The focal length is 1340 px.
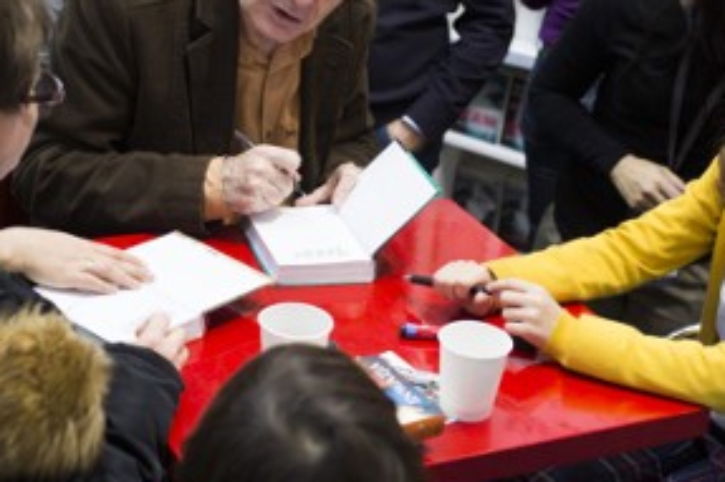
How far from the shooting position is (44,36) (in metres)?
1.46

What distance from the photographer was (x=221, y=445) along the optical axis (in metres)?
1.22

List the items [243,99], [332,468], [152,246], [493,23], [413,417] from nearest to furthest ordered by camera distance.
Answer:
[332,468]
[413,417]
[152,246]
[243,99]
[493,23]

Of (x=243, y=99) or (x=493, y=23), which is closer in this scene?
(x=243, y=99)

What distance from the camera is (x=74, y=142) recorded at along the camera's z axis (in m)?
2.35

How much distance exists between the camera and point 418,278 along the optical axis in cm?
213

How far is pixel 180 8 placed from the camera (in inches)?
92.9

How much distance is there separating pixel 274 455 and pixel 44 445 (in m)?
0.24

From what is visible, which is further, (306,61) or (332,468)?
(306,61)

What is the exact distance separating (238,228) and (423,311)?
40 cm

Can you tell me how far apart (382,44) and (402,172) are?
1155 millimetres

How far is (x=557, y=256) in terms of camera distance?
232 cm

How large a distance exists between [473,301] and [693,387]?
0.36 meters

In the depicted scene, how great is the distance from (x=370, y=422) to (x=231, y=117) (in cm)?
127

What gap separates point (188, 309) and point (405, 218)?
1.42 feet

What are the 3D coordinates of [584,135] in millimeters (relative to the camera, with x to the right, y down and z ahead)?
(482, -231, 2903)

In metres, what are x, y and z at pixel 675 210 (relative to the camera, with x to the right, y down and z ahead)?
(0.55, -0.05, 2.37)

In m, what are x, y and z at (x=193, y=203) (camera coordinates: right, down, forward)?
(-0.28, -0.06, 2.21)

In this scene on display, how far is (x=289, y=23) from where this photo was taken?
7.66 ft

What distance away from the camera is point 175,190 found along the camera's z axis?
7.26 feet

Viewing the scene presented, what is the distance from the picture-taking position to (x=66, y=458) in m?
1.30

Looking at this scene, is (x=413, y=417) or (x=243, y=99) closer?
(x=413, y=417)

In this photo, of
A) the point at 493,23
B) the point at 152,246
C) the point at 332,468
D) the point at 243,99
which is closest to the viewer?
the point at 332,468
